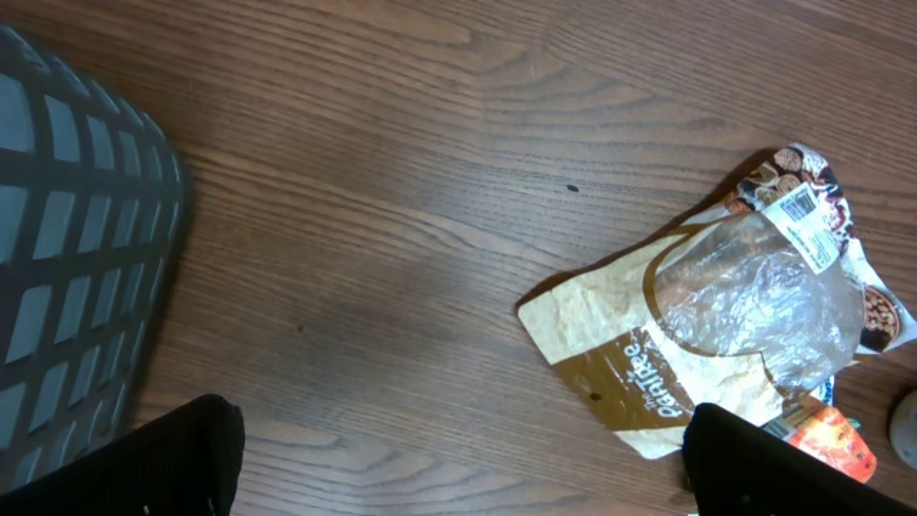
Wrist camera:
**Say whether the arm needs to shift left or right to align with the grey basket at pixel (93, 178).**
left

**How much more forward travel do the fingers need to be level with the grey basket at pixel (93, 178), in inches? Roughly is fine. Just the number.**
4

